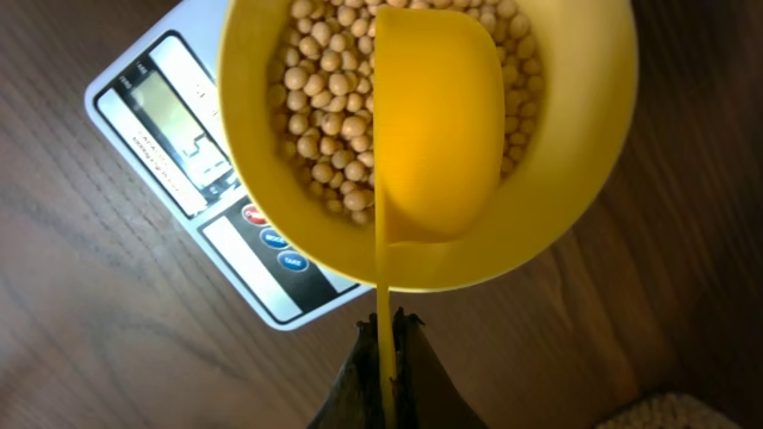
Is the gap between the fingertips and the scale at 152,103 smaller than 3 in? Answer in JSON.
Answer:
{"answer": false}
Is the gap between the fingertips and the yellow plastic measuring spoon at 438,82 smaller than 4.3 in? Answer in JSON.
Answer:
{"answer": true}
